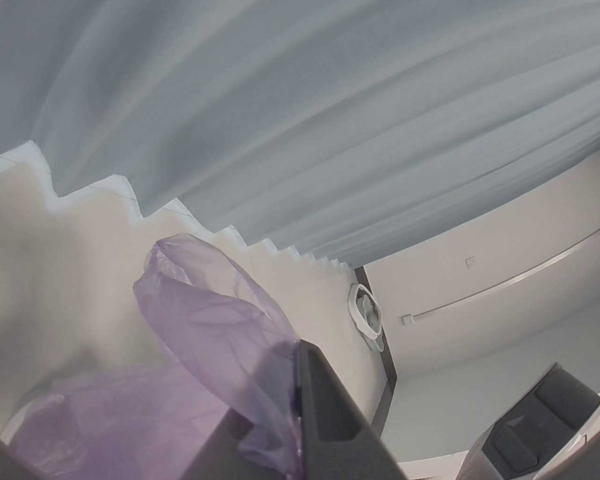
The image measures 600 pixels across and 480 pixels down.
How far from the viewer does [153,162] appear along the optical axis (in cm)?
43.6

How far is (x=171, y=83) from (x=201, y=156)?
0.160 metres

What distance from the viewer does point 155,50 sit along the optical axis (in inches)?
7.61

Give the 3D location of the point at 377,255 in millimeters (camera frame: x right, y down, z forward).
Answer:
(617, 125, 1878)

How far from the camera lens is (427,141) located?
1.878ft

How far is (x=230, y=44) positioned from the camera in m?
0.256

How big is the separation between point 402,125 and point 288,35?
30.4cm

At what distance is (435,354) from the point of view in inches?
71.57

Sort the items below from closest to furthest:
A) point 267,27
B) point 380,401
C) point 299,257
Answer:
point 267,27 → point 299,257 → point 380,401

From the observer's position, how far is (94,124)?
24.4cm

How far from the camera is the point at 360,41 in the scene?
0.293m

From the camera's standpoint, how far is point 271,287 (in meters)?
0.940

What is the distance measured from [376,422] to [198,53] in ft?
6.095

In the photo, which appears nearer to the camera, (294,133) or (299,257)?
(294,133)

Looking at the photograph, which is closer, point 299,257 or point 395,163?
point 395,163

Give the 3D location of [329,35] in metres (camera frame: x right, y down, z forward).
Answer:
(0.050, -0.314, 0.295)

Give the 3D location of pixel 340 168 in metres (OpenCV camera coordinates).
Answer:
(0.095, -0.167, 0.547)

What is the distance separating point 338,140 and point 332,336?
1.071 meters

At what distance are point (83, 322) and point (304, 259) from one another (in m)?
1.040

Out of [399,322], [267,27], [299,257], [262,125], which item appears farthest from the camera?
[399,322]

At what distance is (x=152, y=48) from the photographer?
192mm

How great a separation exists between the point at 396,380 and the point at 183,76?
2378 millimetres

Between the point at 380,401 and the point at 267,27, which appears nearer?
the point at 267,27
